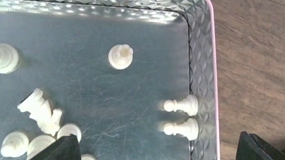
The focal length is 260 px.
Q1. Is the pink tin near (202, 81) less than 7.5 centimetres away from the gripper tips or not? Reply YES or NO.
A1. NO

